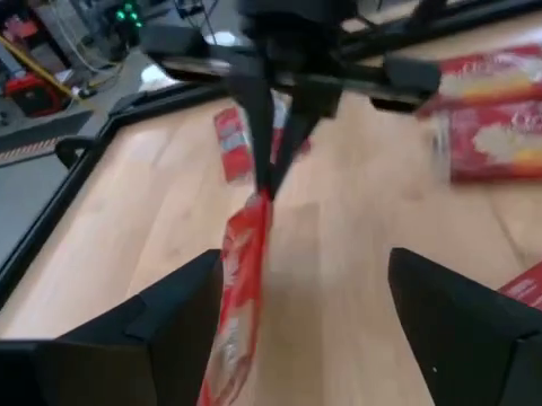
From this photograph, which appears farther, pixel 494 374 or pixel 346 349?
pixel 346 349

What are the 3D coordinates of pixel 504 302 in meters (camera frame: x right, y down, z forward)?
(0.046, 0.020, 0.070)

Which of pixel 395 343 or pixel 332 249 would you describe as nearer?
pixel 395 343

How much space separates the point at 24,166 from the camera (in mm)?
3092

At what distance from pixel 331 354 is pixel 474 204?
170 millimetres

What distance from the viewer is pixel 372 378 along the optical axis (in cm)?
22.8

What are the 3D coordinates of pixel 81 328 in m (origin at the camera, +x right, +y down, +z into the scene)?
(-0.032, 0.022, 0.063)

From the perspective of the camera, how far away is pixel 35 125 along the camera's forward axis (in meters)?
3.719

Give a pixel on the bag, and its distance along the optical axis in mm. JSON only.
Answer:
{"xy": [237, 283], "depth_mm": 195}

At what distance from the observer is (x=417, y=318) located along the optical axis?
0.295 feet

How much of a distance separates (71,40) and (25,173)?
2170mm

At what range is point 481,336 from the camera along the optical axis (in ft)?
0.218

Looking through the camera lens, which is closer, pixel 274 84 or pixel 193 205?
pixel 274 84

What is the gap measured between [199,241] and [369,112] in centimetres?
25.4

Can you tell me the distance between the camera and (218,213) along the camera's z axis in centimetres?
39.7

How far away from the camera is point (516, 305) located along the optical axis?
0.229 feet

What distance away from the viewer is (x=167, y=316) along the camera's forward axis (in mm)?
66

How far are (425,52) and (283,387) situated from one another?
474 millimetres
